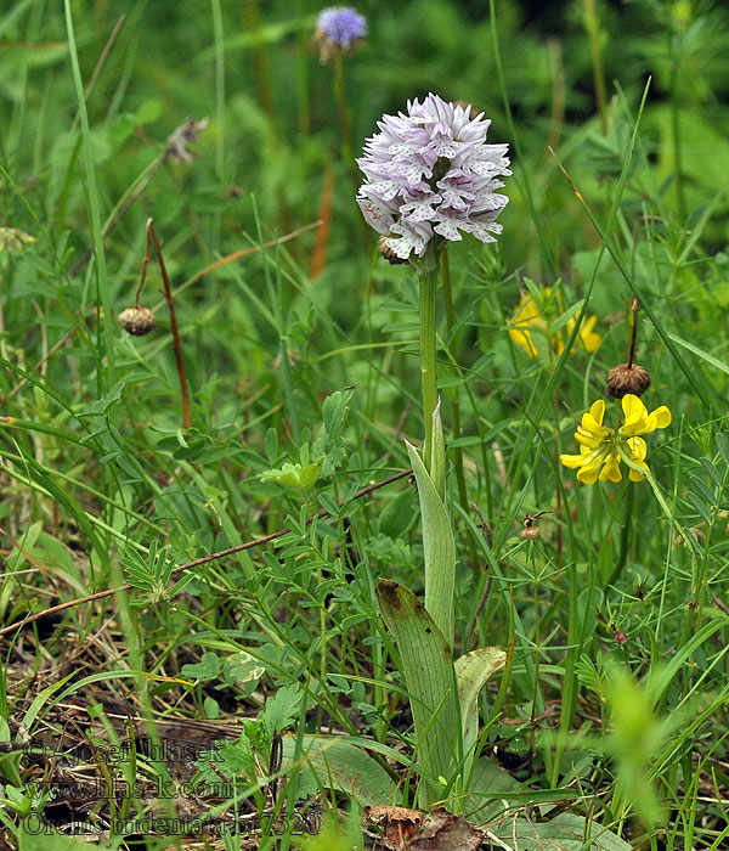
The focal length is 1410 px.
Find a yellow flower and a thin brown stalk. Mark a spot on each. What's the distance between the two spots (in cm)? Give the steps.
Yellow flower: at (615, 443), depth: about 32.1 cm
Thin brown stalk: at (171, 319), depth: about 38.5 cm
Difference in the image plane: about 11.5 cm
Depth difference = 38.5 - 32.1 = 6.4 cm
Total distance = sqrt(difference in the image plane^2 + depth difference^2) = sqrt(11.5^2 + 6.4^2) = 13.2 cm
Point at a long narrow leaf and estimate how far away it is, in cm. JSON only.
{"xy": [425, 683], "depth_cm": 31.0}
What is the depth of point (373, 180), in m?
0.307
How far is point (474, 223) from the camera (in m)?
0.307
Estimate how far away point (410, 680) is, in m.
0.311
